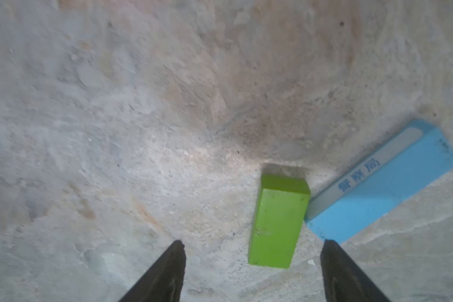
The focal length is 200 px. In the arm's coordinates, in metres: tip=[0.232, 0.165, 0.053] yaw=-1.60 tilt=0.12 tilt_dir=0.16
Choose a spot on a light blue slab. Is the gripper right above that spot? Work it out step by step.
Light blue slab: at (386, 187)
Going straight down, the gripper lands at: (255, 205)
Error right in the picture ≈ 0.077 m
Error up in the picture ≈ 0.014 m
Picture right, in the arm's axes = (cos(yaw), sin(yaw)) = (cos(-1.60), sin(-1.60)) = (-0.029, -1.000)
Picture up, in the arm's axes = (-sin(yaw), cos(yaw)) = (1.000, -0.029)
Move = error right · picture right + error up · picture up = 0.077 · (-0.029, -1.000) + 0.014 · (1.000, -0.029) = (0.012, -0.077) m
New position = tip + move = (0.232, 0.165) + (0.012, -0.077) = (0.244, 0.088) m
Length of the move = √(0.012² + (-0.077)²) = 0.078 m
Lined up (within 0.02 m)? 0.078 ≥ 0.02, so no
